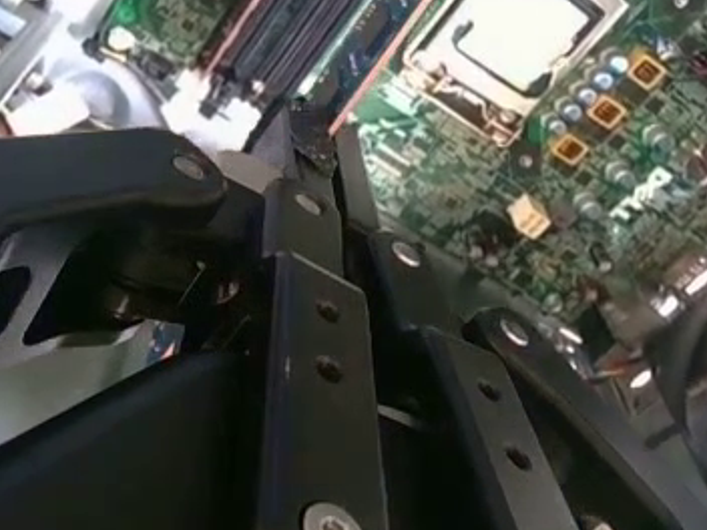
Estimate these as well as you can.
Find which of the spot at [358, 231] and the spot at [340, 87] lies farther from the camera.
the spot at [340, 87]

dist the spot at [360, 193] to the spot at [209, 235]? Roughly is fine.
38 millimeters

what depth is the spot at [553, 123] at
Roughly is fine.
286 millimeters

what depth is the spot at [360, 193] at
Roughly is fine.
143 millimeters

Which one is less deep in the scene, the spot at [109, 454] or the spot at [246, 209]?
the spot at [109, 454]

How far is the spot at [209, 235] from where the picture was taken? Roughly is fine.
113 millimeters

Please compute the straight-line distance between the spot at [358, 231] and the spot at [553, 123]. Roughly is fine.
174 millimeters

